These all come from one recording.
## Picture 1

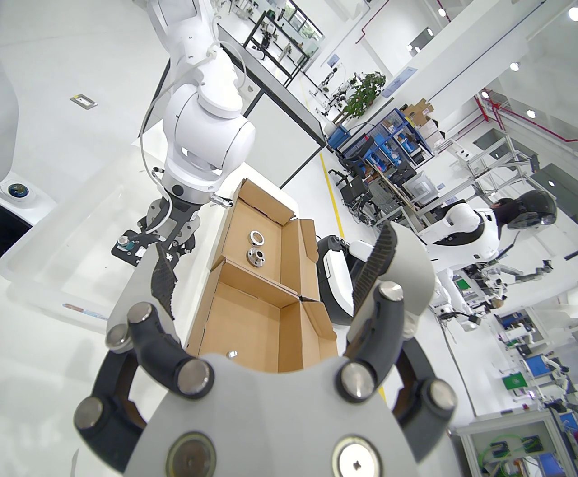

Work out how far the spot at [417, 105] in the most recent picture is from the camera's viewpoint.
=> 4.010 metres
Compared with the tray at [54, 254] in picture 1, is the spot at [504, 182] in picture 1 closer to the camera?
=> no
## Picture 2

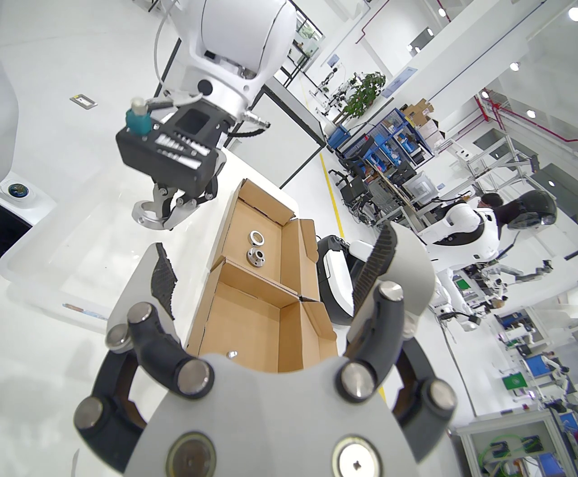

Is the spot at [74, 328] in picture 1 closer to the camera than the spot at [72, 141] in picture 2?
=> yes
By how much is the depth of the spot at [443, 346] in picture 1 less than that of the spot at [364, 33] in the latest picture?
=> 2.079 metres
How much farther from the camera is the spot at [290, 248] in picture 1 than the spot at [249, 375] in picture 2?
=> 0.626 metres
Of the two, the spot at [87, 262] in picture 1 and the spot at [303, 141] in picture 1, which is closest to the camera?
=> the spot at [87, 262] in picture 1
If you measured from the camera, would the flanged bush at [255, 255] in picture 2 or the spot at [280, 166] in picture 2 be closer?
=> the flanged bush at [255, 255] in picture 2
